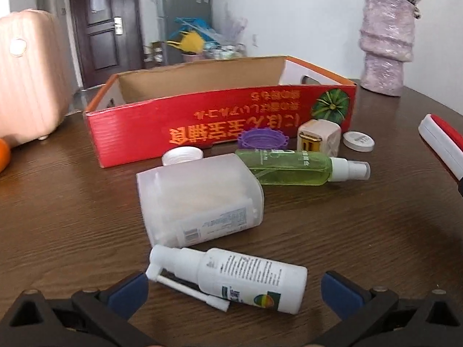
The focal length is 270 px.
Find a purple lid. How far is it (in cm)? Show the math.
Pixel: (262, 139)
Edge pixels: (237, 138), (289, 138)
Apparent span = 289 − 237 = 52 px
Physical span ≈ 5.6 cm
Depth = focal length × physical span ÷ apparent span = 270 × 5.6 ÷ 52 = 29.1 cm
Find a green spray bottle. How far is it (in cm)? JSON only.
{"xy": [295, 165], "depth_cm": 23.2}
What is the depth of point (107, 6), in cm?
309.7
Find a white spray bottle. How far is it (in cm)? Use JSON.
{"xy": [237, 279], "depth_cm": 14.5}
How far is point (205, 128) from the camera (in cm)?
29.3
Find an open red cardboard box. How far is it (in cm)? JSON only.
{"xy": [223, 123], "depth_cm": 29.5}
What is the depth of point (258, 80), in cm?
48.9
